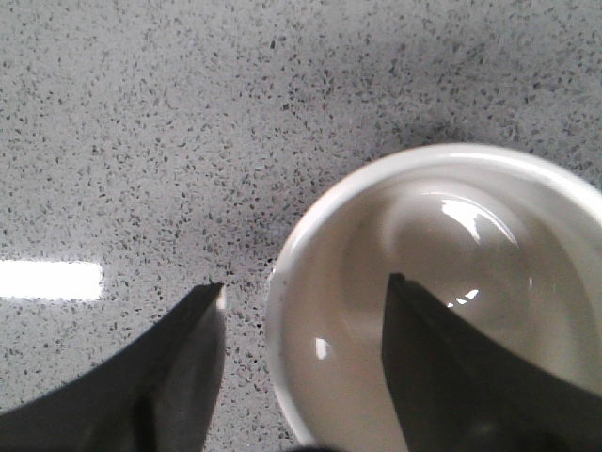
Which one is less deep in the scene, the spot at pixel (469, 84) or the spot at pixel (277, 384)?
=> the spot at pixel (277, 384)
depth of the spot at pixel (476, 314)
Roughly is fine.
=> 19 cm
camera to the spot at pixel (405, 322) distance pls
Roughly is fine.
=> 11 cm
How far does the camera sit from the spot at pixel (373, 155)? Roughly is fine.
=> 20 cm
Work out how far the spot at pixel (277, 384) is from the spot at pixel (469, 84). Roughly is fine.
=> 14 cm
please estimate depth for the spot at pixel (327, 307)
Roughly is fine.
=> 18 cm
